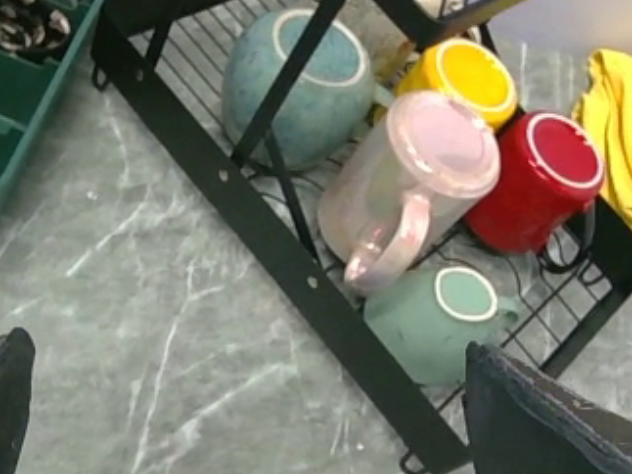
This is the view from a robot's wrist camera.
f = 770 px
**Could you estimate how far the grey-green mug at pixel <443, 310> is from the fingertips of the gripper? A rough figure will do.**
The gap is 37cm.

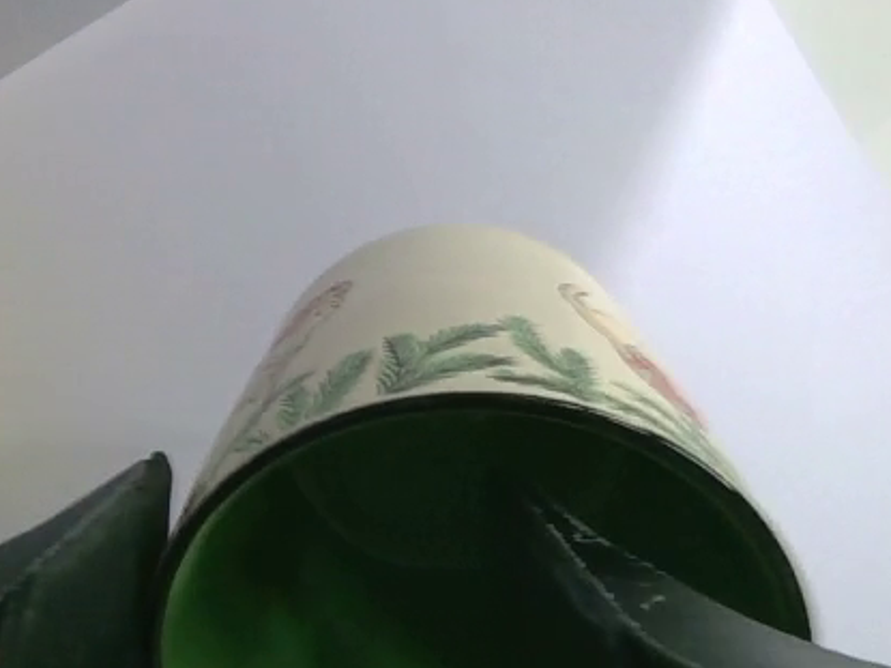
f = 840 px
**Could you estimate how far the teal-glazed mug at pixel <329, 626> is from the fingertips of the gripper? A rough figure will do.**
The gap is 5cm.

